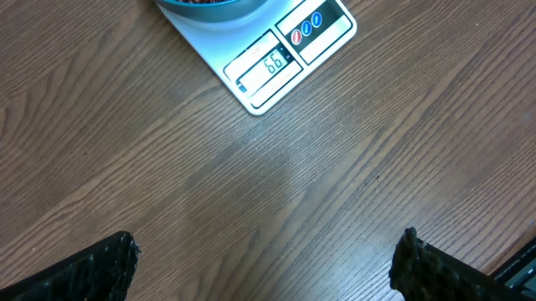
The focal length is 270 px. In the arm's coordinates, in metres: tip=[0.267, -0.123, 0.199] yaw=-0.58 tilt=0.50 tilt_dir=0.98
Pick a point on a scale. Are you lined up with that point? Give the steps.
Scale: pixel (263, 49)
Spot straight below the gripper: (267, 190)
Offset right in the picture ≈ -0.006 m
Offset up in the picture ≈ 0.149 m
Picture right, in the arm's axes = (cos(yaw), sin(yaw)) = (cos(-0.58), sin(-0.58)) = (0.836, -0.548)
Picture up, in the arm's axes = (-sin(yaw), cos(yaw)) = (0.548, 0.836)
Move = offset right · picture right + offset up · picture up = -0.006 · (0.836, -0.548) + 0.149 · (0.548, 0.836) = (0.077, 0.128) m
Target = tip + move = (0.267, -0.123) + (0.077, 0.128) = (0.344, 0.005) m
Distance to move = √(0.077² + 0.128²) = 0.149 m
Lined up (within 0.02 m)? 0.149 ≥ 0.02, so no
